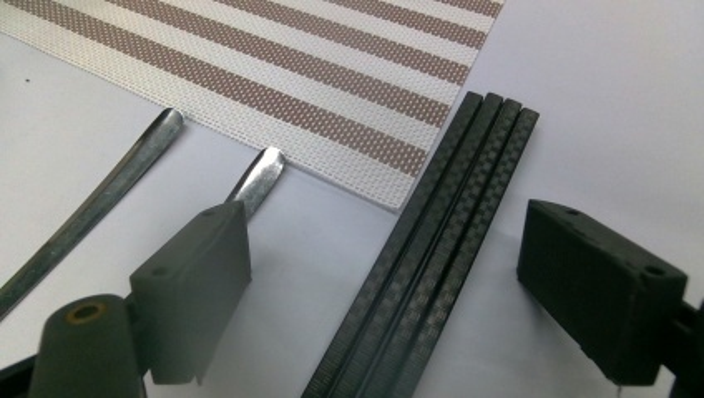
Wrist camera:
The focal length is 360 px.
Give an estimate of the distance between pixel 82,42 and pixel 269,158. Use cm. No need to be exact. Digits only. 11
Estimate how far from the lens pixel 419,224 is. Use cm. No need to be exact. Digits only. 10
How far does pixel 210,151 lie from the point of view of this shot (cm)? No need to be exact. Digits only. 12
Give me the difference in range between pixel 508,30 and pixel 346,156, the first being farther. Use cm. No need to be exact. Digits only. 3
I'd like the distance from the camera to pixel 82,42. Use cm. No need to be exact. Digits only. 15
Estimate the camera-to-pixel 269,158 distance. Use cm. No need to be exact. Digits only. 12
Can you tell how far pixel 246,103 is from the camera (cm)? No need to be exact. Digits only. 13
